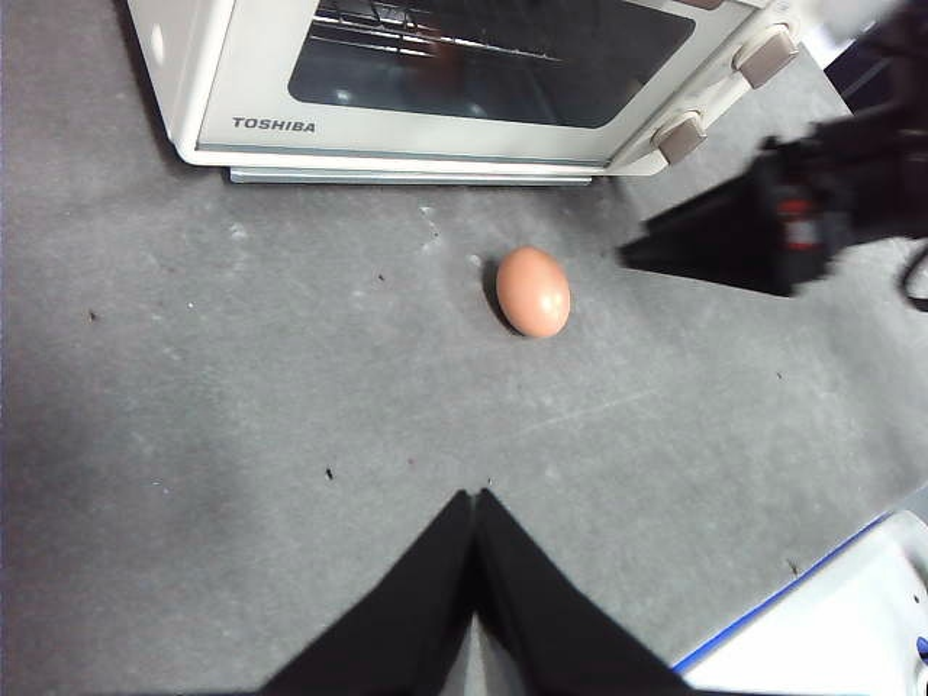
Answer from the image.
hand move to the toaster oven seen at 279,90 - 88 millimeters to the left; 76 millimeters up; 211 millimeters forward
end effector tip to the egg seen at 532,290 distance - 281 millimeters
